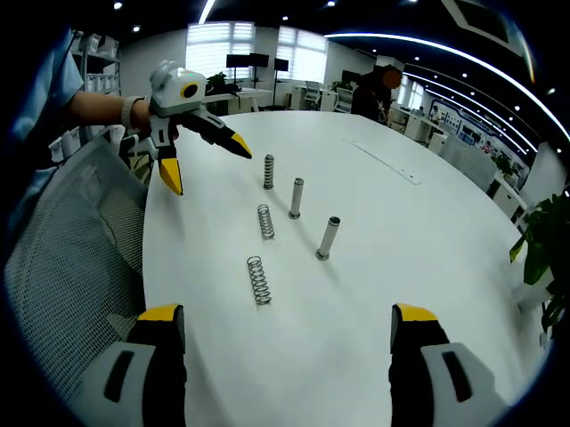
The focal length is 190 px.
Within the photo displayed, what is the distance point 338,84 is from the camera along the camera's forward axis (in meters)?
3.190

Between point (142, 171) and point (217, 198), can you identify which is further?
point (142, 171)

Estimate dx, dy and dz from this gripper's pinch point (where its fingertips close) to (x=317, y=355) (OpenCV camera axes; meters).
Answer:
(0.022, 0.062, 0.012)

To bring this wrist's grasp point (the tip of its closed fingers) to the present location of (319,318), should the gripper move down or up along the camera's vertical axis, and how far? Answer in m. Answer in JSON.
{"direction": "down", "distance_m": 0.036}

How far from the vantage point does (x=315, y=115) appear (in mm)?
839

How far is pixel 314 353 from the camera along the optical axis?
139mm

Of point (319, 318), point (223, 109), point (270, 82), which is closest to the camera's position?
point (319, 318)

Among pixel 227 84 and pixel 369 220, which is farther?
pixel 227 84

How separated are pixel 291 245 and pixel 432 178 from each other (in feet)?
1.760

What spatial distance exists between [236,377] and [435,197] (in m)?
0.537

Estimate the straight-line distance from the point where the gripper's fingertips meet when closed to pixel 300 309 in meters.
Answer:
0.055

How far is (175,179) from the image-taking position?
18.3 centimetres

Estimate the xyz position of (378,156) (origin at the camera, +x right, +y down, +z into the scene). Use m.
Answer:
(0.277, -0.197, 0.507)

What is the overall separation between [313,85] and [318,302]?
455.7cm

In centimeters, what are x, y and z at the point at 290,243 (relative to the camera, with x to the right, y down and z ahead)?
(0.2, 2.9, 23.4)

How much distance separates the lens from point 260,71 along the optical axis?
348.9cm

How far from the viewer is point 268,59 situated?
319.4cm

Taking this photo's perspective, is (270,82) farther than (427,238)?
Yes

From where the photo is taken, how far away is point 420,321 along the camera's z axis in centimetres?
6.8

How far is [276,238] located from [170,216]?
6.60 inches

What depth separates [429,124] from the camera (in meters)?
3.527

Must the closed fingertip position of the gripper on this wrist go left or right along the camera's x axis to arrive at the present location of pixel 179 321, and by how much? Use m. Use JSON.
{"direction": "left", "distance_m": 0.066}

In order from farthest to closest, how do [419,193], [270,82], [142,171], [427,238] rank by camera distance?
1. [270,82]
2. [142,171]
3. [419,193]
4. [427,238]

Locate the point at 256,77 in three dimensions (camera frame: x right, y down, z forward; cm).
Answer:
(-77.4, -345.8, 356.1)

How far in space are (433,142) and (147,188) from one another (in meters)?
2.895

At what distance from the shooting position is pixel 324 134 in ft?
1.920

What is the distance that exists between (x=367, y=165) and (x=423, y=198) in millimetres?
167
